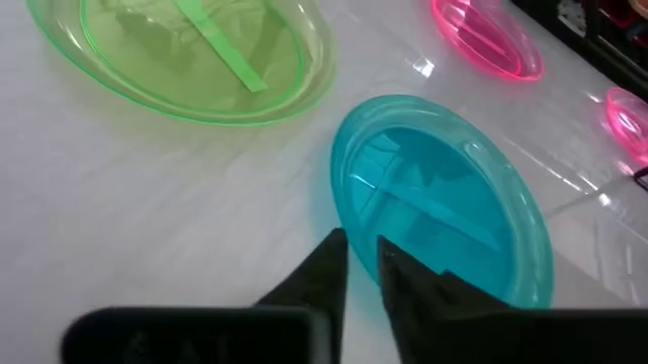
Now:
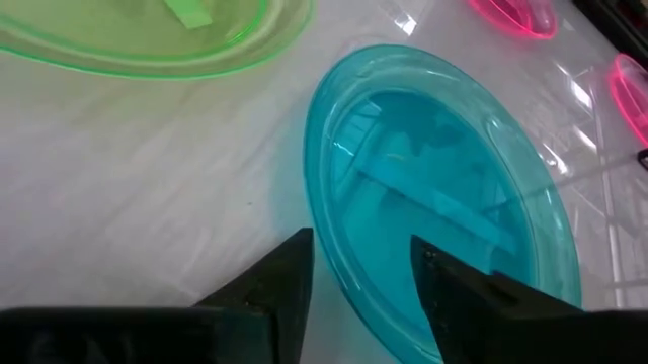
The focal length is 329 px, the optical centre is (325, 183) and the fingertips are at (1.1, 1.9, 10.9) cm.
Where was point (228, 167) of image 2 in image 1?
[276, 191]
